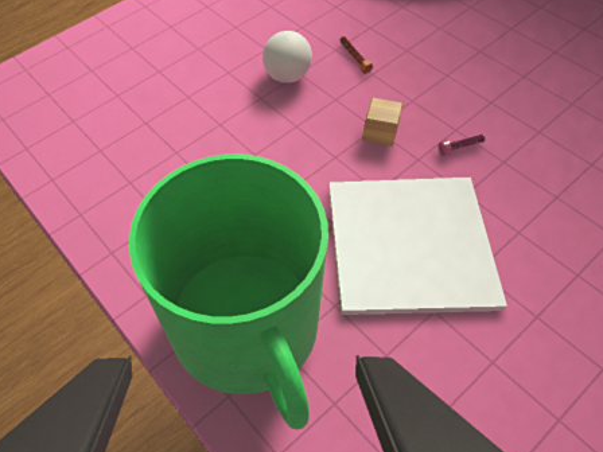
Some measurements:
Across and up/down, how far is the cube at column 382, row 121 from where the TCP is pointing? Right: 9.9 cm and up: 3.4 cm
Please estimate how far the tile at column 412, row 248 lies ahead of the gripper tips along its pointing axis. 21.4 cm
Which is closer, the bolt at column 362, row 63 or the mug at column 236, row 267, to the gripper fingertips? The mug
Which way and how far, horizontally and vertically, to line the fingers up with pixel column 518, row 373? Right: 15.6 cm and down: 9.7 cm
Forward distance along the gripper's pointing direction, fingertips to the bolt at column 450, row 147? 27.0 cm
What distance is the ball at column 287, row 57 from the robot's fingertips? 33.1 cm
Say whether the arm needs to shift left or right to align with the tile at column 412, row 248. Right
